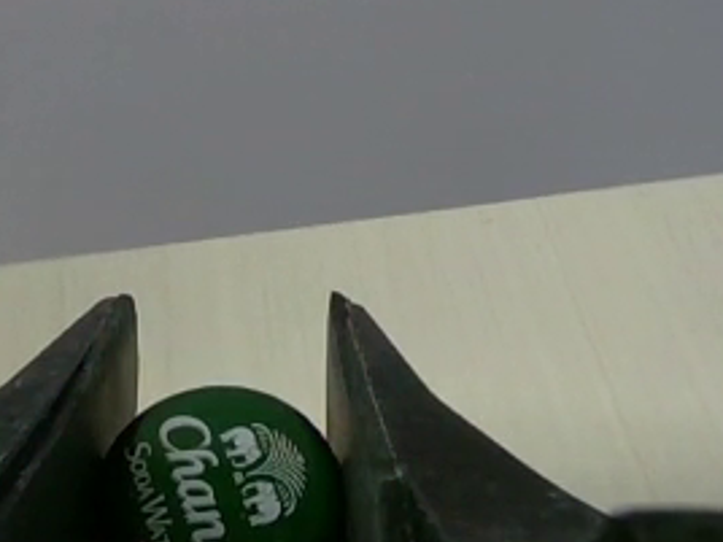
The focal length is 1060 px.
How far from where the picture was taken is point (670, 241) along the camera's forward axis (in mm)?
370

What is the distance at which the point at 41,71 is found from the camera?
440mm

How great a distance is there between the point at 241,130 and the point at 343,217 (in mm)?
69

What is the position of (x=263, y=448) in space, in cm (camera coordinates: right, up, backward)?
(-1.1, -1.9, -11.7)

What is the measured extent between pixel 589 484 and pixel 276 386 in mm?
95

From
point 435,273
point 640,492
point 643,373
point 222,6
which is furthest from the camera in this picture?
point 222,6

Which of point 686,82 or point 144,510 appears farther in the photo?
point 686,82

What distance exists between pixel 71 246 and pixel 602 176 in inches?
10.10

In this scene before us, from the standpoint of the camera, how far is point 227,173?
0.486m

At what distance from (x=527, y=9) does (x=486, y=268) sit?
5.01 inches

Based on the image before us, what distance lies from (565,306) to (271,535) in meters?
0.251

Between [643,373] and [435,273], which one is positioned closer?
[643,373]

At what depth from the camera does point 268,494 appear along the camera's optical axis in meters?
0.113

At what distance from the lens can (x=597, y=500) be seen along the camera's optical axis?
0.302 m

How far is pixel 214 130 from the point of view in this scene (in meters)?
0.468

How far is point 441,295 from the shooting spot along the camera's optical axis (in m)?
0.353

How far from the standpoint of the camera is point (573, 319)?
346 mm

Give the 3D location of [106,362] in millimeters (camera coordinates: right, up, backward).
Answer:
(-29, -10, -118)

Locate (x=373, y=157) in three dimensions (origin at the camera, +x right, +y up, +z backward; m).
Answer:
(0.005, 0.052, -0.482)

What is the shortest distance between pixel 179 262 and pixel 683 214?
0.578ft

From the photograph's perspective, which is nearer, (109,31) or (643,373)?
(643,373)

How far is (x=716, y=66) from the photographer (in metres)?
0.454

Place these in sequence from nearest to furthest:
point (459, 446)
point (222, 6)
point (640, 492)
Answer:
1. point (459, 446)
2. point (640, 492)
3. point (222, 6)
